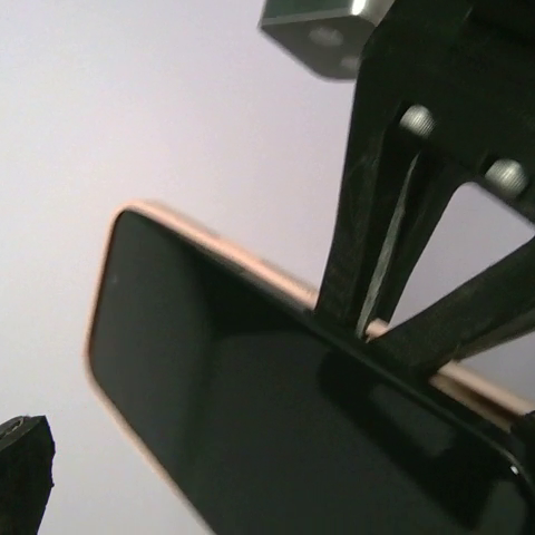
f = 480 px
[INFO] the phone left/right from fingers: Right: 0.005 m
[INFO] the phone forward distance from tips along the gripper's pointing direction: 0.014 m
